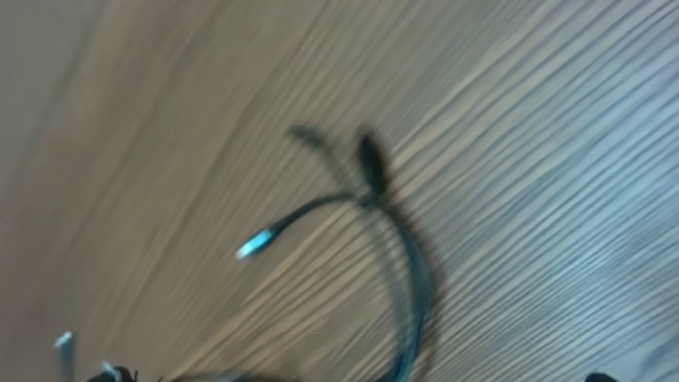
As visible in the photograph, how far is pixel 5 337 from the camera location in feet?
2.297

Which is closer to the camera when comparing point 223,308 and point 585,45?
point 585,45

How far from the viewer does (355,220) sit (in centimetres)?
33.3

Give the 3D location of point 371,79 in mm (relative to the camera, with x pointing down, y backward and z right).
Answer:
(-70, -330, 21)

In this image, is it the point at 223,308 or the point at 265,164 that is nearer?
the point at 265,164

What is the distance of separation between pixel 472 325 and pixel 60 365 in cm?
51.4

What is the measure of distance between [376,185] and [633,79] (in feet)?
0.499

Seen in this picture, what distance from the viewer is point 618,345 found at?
0.231 meters

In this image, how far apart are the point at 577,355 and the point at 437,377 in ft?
0.264

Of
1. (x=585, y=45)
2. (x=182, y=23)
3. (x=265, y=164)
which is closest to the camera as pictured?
(x=585, y=45)

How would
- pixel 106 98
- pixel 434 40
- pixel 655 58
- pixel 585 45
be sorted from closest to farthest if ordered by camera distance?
1. pixel 655 58
2. pixel 585 45
3. pixel 434 40
4. pixel 106 98

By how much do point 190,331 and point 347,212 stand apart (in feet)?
0.644

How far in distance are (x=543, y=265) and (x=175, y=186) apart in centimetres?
32.3

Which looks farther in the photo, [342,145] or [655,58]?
[342,145]

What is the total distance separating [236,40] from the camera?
417 mm

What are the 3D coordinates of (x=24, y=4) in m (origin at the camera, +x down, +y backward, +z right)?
(-0.185, -0.537, -0.311)

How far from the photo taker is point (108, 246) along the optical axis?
1.749ft

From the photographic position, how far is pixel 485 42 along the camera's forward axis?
0.921ft

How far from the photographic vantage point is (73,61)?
60.1cm

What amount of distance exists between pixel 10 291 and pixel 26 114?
0.234 metres

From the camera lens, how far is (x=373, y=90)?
1.079 feet

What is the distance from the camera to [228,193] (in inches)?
16.34

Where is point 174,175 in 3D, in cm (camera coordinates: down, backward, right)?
(-1.3, -46.5, -14.4)
